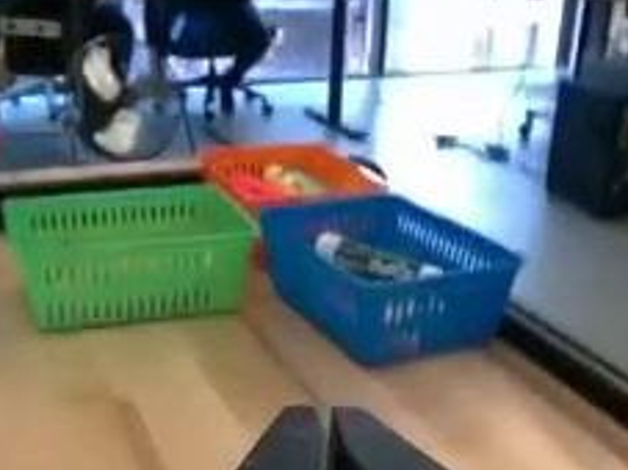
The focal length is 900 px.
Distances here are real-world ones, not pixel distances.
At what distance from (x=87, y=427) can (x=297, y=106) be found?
14.895 feet

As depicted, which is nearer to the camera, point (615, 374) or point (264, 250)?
point (615, 374)

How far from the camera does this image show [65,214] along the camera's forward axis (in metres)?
0.61

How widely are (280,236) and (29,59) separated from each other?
20.0cm

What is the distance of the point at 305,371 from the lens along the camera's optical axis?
50.9 cm

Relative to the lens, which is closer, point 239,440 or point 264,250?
point 239,440

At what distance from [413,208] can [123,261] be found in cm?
20.5

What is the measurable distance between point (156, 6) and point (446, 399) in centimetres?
408.7

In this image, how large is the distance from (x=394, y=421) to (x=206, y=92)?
4310 mm

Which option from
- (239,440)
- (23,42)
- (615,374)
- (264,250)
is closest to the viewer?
(239,440)

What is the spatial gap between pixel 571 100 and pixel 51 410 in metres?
3.41

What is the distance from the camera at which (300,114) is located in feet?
15.69

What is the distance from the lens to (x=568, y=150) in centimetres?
363.3

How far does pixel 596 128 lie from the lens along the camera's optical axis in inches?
137.17

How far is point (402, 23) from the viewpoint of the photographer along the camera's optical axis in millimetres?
5182

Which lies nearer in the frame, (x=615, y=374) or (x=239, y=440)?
(x=239, y=440)

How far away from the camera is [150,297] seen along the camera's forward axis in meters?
0.55

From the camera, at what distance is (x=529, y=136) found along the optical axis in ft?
14.61

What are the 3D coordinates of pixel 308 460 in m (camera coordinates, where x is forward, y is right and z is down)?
(0.087, -0.001, 0.022)

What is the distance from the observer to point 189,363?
510 millimetres

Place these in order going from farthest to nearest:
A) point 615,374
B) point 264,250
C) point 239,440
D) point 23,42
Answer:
point 264,250 → point 23,42 → point 615,374 → point 239,440

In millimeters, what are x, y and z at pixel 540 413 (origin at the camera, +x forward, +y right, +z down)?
(474, 118, 94)

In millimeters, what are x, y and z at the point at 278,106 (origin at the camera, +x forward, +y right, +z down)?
(4882, -203, -679)
